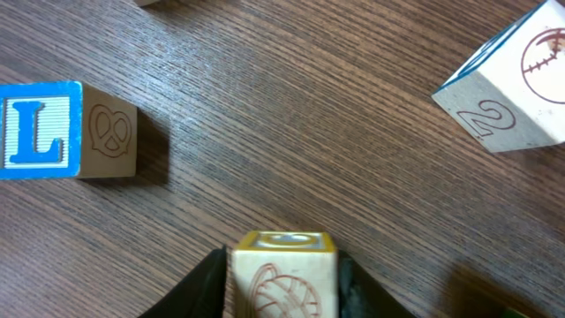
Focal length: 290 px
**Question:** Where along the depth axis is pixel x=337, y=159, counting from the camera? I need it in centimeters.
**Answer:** 11.1

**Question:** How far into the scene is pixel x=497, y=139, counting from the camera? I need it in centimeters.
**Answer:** 9.7

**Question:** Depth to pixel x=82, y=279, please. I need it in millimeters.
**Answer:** 115

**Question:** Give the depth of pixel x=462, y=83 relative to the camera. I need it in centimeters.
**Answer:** 8.9

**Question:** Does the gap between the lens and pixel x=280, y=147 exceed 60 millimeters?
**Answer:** yes

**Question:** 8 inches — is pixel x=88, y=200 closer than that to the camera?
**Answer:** yes

